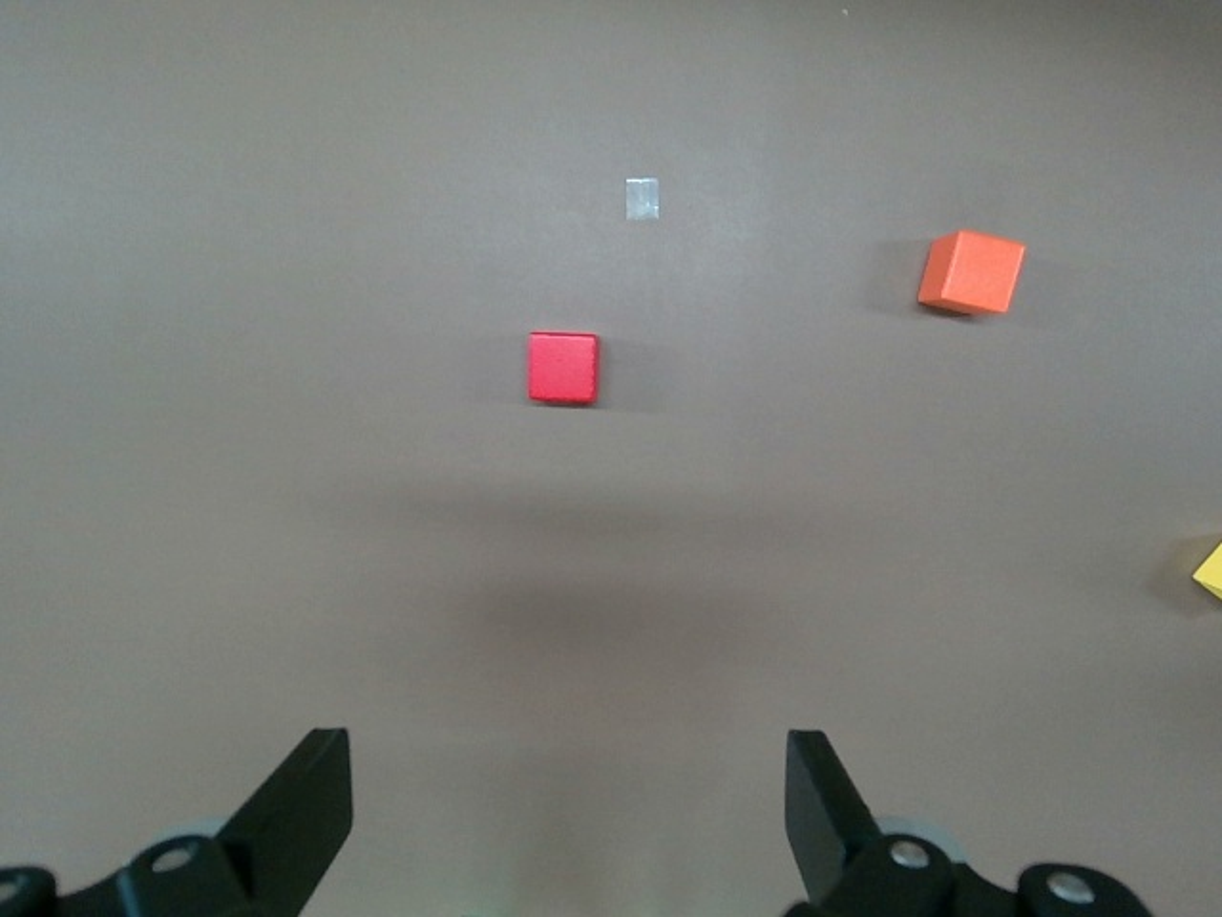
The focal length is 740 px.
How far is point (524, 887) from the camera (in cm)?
67.7
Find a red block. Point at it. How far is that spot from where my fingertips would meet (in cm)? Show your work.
Where the fingertips would meet: pixel (570, 746), depth ≈ 16.4 cm
Red block: pixel (562, 358), depth ≈ 53.4 cm
Forward = object depth − fingertip depth = 53.4 − 16.4 = 37.0 cm
Right of the fingertips ≈ -2.9 cm
Down from the fingertips ≈ -14.0 cm
Distance = √(forward² + right² + down²) = √(37.0² + (-2.9)² + (-14.0)²) = 39.7 cm
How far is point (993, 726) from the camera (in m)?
0.64
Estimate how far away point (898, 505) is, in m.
0.60
